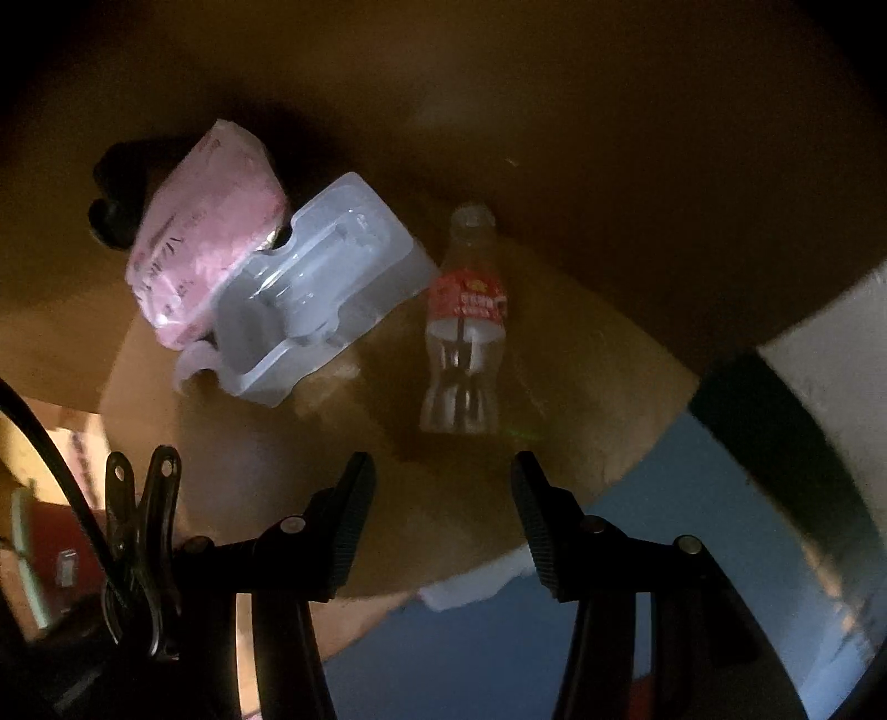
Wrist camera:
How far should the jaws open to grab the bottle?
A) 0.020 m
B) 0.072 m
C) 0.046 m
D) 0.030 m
D
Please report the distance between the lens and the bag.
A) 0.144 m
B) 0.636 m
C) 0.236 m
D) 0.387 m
A
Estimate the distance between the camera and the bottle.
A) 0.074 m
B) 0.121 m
B
